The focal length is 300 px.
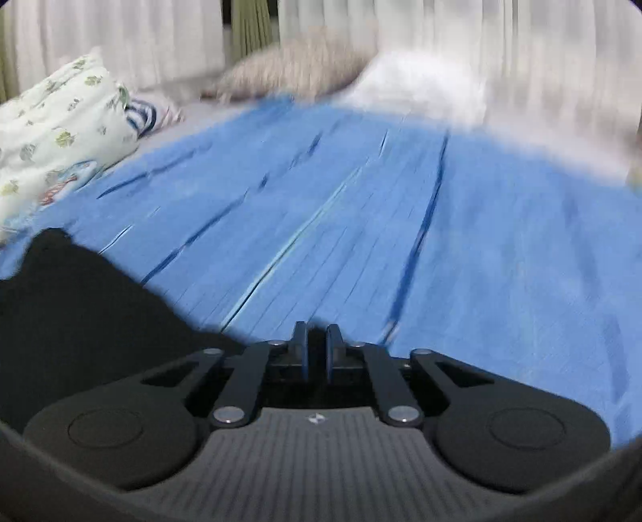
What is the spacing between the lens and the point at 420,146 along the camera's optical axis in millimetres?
487

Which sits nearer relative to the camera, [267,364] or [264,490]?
[264,490]

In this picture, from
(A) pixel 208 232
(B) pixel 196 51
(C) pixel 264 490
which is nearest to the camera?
(C) pixel 264 490

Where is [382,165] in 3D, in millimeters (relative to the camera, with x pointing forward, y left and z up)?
(430, -92, 148)

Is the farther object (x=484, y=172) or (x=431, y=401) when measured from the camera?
(x=484, y=172)

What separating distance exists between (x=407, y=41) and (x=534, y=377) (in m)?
1.47

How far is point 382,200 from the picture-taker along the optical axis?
0.36m

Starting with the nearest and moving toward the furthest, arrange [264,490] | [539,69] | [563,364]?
1. [264,490]
2. [563,364]
3. [539,69]

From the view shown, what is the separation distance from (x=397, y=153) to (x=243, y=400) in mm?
479

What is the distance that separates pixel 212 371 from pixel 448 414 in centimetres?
6.1

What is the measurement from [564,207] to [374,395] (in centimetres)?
46.8

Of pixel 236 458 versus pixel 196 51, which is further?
pixel 196 51

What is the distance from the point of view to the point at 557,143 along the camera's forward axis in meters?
0.67

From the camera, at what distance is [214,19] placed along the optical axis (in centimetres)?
118.6

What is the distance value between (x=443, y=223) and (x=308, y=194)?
0.17 m

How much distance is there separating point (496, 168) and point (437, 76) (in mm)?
530

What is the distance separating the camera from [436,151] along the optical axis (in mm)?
471

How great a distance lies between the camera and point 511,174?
1.358 ft

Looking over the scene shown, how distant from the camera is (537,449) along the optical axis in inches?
1.51

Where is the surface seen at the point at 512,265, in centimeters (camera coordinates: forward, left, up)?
(26.1, -19.4, -0.2)

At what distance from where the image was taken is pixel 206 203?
14.78 inches

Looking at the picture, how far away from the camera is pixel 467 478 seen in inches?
1.49

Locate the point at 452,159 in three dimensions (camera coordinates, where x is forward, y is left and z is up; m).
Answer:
(0.447, -0.218, 0.174)
